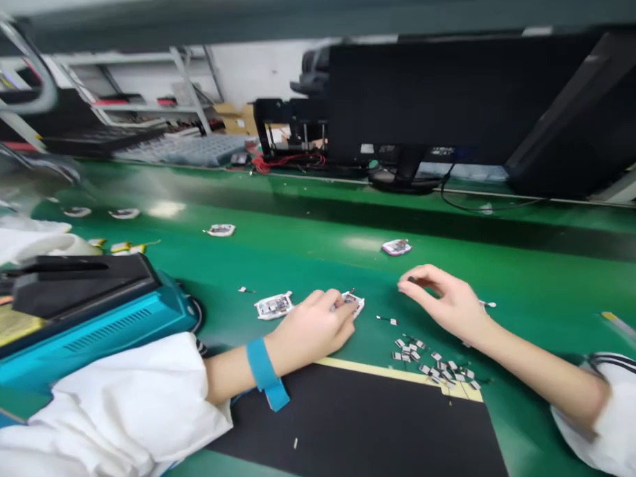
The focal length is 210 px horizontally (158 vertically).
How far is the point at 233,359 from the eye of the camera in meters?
0.210

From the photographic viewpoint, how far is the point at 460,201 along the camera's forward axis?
545 millimetres

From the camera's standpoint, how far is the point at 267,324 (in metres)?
0.286

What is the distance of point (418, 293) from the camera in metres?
0.234

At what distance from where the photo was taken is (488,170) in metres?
0.625

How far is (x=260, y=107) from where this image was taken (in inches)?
23.02

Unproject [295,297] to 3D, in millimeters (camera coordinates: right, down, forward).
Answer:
(-33, 115, 316)

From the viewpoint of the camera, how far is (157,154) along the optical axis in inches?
31.44

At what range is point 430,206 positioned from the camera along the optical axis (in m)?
0.557

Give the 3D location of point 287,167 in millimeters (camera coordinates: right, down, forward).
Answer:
(-96, -297, 676)

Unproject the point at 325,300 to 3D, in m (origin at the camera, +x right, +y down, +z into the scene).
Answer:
(0.009, 0.099, 0.258)

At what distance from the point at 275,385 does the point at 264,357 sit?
0.037 metres

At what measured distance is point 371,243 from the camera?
1.409ft
